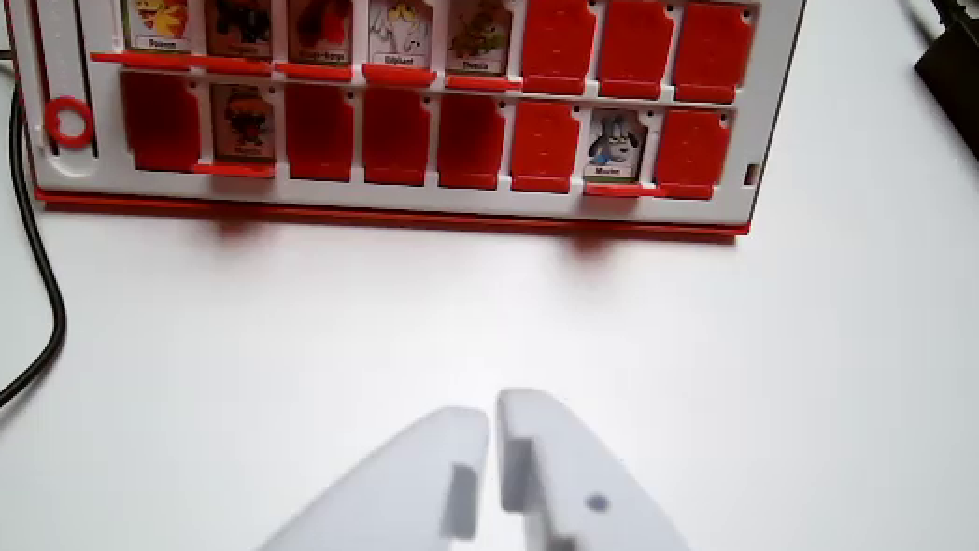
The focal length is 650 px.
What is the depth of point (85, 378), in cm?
24.7
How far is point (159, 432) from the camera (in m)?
0.240
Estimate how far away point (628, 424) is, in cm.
25.3
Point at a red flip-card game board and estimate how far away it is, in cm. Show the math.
Pixel: (380, 200)
Edges: (19, 78), (787, 78)
Size in the image = 787 - 19 = 768 px
Real size ≈ 30.4 cm
Depth = focal length × real size / size in the image = 650 × 30.4 / 768 = 25.7 cm
